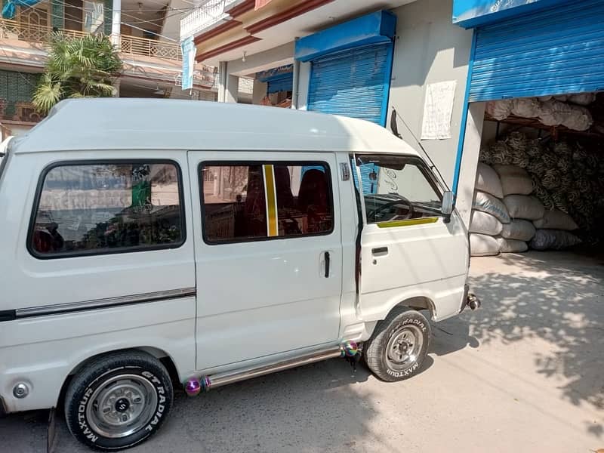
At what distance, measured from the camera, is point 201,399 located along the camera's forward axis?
343 centimetres

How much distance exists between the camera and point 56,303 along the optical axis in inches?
96.2

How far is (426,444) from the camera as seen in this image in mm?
3068

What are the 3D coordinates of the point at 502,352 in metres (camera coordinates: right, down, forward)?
(2.04, 1.29, 4.60)

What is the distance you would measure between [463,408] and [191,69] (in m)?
13.3

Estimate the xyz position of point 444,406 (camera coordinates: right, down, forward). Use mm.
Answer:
(1118, 1414, 3545)

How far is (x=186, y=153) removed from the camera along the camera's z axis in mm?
2805

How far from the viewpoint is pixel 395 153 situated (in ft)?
12.2

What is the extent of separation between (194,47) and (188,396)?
1241cm

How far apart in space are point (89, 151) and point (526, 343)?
179 inches

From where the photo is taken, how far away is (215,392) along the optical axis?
3.54 m

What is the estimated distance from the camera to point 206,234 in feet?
9.41

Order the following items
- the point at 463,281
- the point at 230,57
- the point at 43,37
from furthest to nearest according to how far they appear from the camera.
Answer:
the point at 43,37, the point at 230,57, the point at 463,281

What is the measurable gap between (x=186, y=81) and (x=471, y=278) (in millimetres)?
11747

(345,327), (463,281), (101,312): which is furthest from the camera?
(463,281)

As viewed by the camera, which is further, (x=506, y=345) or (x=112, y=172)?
(x=506, y=345)

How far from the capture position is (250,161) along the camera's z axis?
3.05 m

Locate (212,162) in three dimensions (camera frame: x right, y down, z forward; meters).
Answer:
(-0.57, -0.41, 2.89)

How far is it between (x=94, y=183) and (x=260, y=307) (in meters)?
1.30

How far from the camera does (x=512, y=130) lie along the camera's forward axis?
8.52 metres

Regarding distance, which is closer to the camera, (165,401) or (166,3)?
(165,401)

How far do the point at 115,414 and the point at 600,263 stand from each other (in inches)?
341
